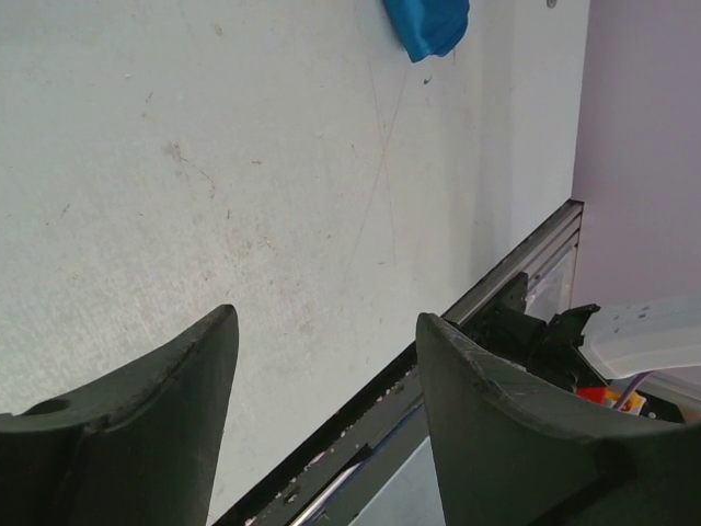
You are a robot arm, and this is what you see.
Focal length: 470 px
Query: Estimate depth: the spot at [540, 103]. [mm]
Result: Roughly 578mm.
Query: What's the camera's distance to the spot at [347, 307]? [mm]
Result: Its depth is about 401mm.
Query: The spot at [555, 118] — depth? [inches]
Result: Maybe 24.6in.
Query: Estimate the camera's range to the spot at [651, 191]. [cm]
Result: It's roughly 70.5cm from the lens.
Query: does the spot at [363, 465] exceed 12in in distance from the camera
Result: Yes
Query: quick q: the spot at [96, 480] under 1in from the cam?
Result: No
